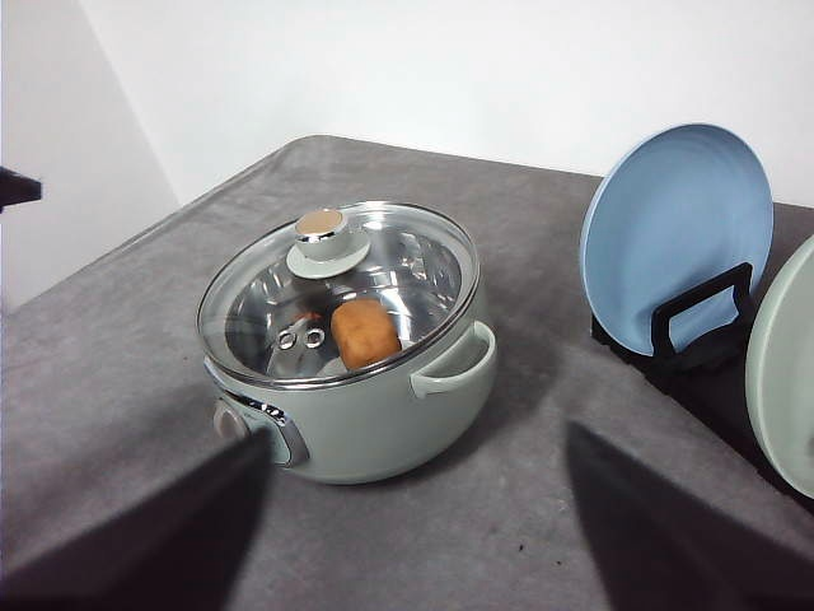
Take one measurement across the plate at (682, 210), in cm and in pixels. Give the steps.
Physical size ≈ 19.5 cm
Edges: (583, 288), (765, 173)
Size in pixels = √((765 − 583)² + (288 − 173)²) = 215 px
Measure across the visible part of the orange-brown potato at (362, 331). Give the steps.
Physical size ≈ 5.1 cm
Edges: (336, 342), (391, 320)
Size in pixels = √((391 − 336)² + (342 − 320)²) = 59 px
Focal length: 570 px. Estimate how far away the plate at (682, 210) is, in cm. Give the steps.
Depth = focal length × physical size / size in pixels = 570 × 19.5 / 215 = 51.7 cm
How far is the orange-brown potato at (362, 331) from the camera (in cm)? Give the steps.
Depth = focal length × physical size / size in pixels = 570 × 5.1 / 59 = 49.3 cm
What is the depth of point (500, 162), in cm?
90.2
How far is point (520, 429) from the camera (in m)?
0.504
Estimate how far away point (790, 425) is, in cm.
38.8
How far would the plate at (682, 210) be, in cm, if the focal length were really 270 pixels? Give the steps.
Depth = focal length × physical size / size in pixels = 270 × 19.5 / 215 = 24.5 cm
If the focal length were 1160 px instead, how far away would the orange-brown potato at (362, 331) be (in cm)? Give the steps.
Depth = focal length × physical size / size in pixels = 1160 × 5.1 / 59 = 100.3 cm
